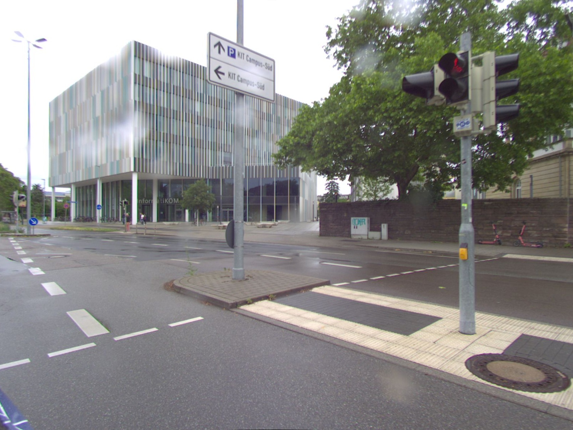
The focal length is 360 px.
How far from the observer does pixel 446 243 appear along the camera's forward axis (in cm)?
1955

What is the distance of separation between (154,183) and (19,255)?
5438 cm

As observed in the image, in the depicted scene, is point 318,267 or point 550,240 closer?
point 318,267

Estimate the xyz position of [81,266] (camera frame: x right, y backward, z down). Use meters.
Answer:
(-5.98, -10.22, 1.45)

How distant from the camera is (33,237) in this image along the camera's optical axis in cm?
2549

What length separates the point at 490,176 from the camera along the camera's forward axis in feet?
66.4

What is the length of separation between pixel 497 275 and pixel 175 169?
5740 cm

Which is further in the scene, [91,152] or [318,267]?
[91,152]

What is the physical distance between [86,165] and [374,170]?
61.9m

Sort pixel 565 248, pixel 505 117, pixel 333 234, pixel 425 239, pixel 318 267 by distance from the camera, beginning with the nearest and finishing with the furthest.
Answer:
pixel 505 117
pixel 318 267
pixel 565 248
pixel 425 239
pixel 333 234

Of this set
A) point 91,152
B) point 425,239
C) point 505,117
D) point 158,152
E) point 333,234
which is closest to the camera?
point 505,117

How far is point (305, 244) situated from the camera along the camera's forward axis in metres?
21.2

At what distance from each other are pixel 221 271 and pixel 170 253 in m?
5.70

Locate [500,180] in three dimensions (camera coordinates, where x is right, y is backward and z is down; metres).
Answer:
(13.83, -23.57, -2.16)

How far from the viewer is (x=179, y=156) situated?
60.8 meters

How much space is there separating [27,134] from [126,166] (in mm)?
29955

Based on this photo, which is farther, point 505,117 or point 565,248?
point 565,248

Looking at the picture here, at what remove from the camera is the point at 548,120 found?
14.9 meters

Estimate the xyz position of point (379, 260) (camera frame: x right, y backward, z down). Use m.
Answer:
(3.28, -12.72, 1.55)

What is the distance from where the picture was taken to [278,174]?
6348 cm

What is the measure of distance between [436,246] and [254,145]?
59267 mm

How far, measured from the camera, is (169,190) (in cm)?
6613

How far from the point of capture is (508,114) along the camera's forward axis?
398 centimetres
